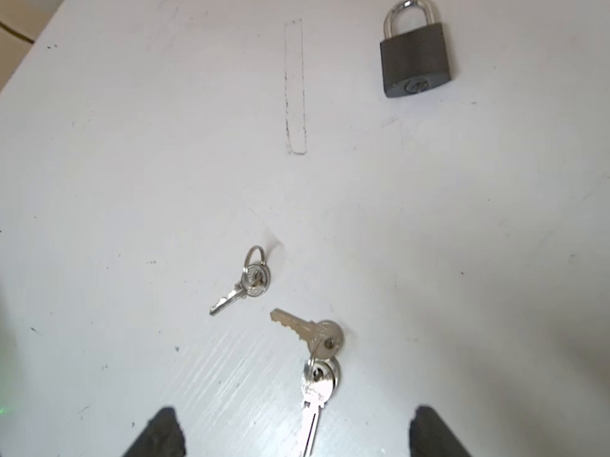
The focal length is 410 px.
Q: If the padlock seen at (414, 60) and the dangling key seen at (254, 275) got mixed up and traded places, where would the padlock seen at (414, 60) sit relative to the dangling key seen at (254, 275) afterward, left or right?
A: left
Q: Imagine looking back at the camera from the far side of the scene. Would the padlock seen at (414, 60) be on your left or right compared to the dangling key seen at (254, 275)?
A: left
